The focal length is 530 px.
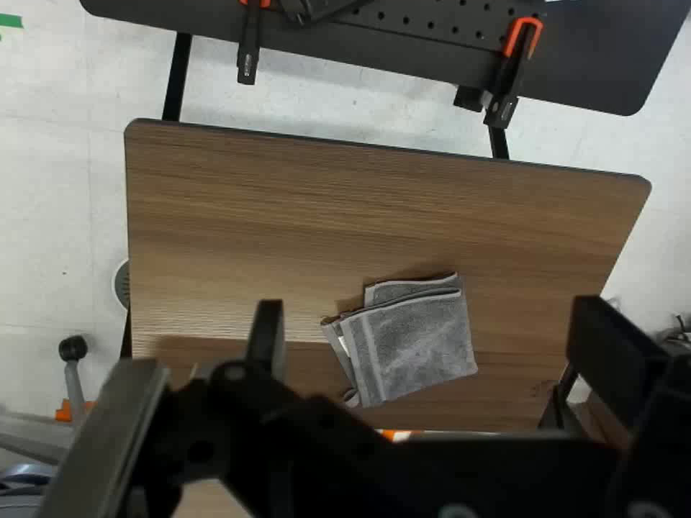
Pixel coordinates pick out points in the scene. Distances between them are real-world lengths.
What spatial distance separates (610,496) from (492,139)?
3.446ft

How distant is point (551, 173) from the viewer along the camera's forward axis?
0.646m

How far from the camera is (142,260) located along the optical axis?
0.642m

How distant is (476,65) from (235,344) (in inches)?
18.34

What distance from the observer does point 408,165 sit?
62.0cm

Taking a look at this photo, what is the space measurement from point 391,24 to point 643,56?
283mm

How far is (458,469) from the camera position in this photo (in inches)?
3.51

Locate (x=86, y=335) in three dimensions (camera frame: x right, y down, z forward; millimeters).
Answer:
(-729, 216, 1483)

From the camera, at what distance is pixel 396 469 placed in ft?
0.262

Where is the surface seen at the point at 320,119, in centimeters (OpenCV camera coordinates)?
(-5.8, -32.5, 122.8)

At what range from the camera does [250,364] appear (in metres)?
0.117

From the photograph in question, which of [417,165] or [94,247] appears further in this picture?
[94,247]

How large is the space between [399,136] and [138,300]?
2.610 feet

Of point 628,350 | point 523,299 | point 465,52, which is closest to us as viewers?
point 628,350

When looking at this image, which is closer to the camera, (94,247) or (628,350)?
(628,350)

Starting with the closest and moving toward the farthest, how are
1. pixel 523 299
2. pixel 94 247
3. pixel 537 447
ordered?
pixel 537 447 → pixel 523 299 → pixel 94 247

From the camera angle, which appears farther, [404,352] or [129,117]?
[129,117]

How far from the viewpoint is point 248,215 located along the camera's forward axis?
63.1 cm

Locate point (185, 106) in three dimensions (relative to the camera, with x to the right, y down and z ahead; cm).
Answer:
(-35.8, -34.1, 118.0)

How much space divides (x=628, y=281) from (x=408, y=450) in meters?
1.730

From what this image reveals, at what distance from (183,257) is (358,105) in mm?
710

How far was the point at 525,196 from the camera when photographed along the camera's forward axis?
659mm

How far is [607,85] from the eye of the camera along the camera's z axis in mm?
583
